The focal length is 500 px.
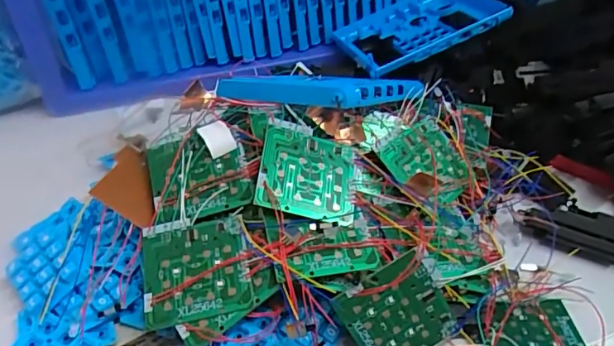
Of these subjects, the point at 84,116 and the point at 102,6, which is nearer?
the point at 102,6

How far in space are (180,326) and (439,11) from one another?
48.2cm

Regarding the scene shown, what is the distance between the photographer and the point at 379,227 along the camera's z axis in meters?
0.358

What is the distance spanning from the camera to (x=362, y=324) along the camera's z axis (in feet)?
1.125

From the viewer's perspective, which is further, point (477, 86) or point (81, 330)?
point (477, 86)

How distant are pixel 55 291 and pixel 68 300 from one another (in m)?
0.011

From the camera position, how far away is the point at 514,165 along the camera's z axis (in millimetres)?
441

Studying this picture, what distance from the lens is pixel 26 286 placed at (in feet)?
1.160

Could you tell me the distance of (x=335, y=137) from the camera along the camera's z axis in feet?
1.289

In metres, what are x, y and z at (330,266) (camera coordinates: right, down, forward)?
(0.016, 0.062, 0.330)

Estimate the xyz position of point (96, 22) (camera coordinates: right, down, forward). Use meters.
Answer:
(-0.211, -0.150, 0.496)

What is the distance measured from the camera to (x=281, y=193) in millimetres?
346

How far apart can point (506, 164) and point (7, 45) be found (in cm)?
49.5

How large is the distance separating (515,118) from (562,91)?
0.053 meters

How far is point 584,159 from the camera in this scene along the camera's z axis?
19.04 inches

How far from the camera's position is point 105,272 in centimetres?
36.4

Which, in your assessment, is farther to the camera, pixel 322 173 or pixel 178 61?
pixel 178 61

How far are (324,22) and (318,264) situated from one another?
385 mm

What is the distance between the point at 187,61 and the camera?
0.581 metres

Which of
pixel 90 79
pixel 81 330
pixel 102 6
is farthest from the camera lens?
pixel 90 79

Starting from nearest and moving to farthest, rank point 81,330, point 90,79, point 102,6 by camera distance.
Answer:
point 81,330, point 102,6, point 90,79

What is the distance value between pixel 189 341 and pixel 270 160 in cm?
13.3

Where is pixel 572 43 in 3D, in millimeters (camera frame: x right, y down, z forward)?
(271, -132, 507)
